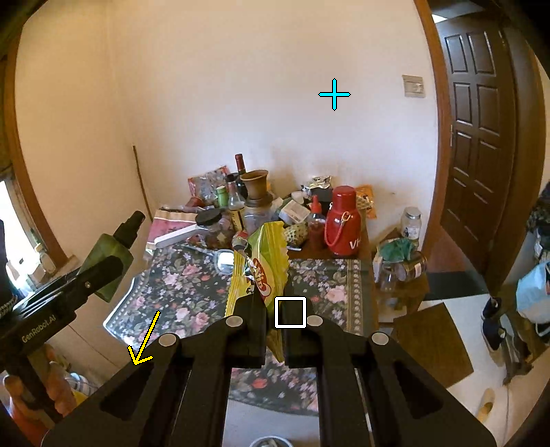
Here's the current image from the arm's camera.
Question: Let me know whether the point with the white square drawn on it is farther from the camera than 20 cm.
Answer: no

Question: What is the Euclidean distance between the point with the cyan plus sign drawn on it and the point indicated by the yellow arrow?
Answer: Just about 83.1 cm.

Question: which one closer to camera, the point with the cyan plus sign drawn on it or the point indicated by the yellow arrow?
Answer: the point indicated by the yellow arrow

